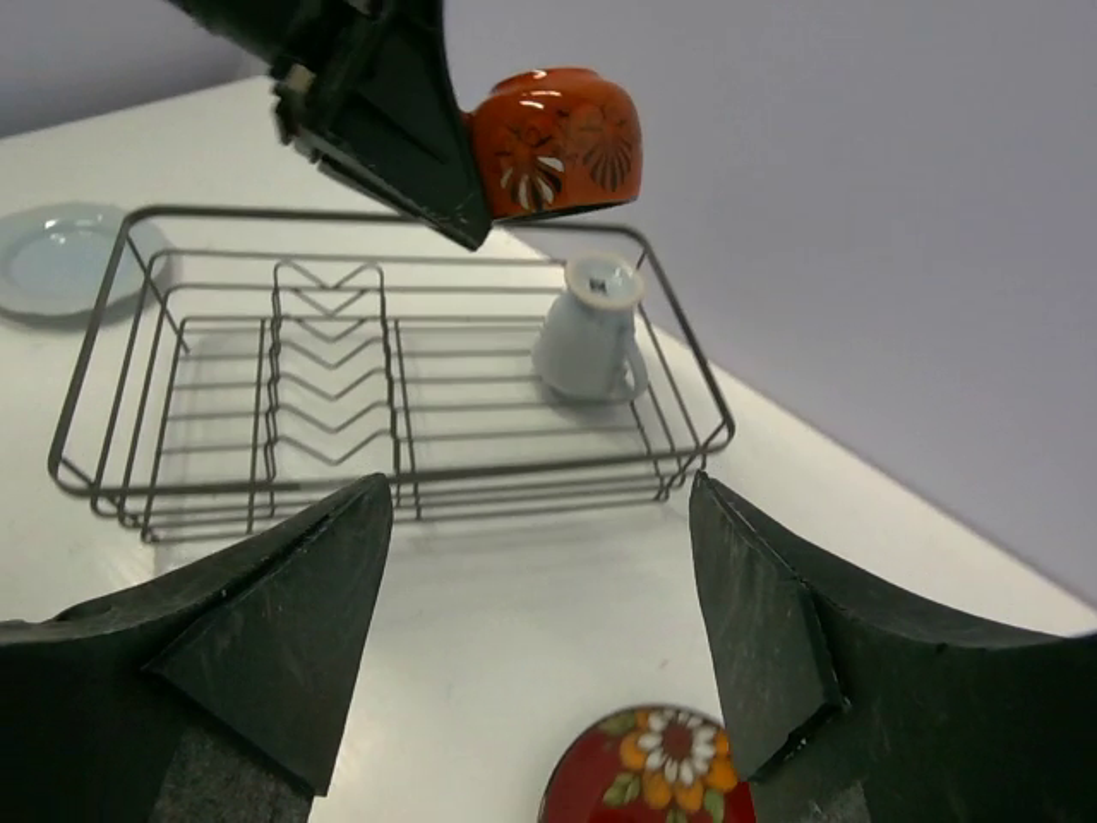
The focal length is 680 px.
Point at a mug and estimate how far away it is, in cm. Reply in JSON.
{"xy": [552, 138], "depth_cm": 27.7}
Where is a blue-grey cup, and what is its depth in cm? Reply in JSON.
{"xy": [587, 330], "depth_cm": 53.6}
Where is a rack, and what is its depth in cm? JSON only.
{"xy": [396, 386], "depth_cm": 56.8}
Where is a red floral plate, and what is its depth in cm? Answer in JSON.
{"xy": [669, 774], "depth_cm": 40.8}
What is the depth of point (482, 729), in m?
0.410
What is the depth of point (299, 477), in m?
0.492
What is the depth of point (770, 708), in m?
0.090
